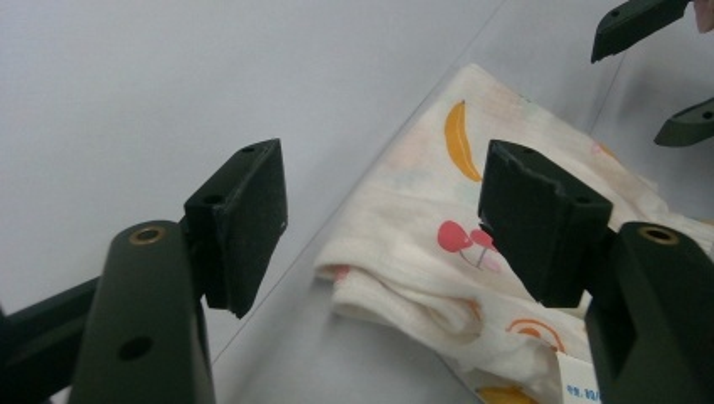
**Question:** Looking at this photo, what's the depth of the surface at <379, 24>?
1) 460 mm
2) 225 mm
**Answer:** 2

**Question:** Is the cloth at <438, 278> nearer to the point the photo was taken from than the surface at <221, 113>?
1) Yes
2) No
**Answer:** 1

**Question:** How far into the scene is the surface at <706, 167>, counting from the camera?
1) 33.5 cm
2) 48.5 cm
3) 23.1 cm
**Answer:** 3

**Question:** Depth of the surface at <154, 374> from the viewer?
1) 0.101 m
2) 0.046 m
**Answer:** 2

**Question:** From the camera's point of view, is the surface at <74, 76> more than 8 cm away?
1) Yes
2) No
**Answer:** 1

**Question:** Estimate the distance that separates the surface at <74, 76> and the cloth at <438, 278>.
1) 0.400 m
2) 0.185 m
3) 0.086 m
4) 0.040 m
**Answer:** 2

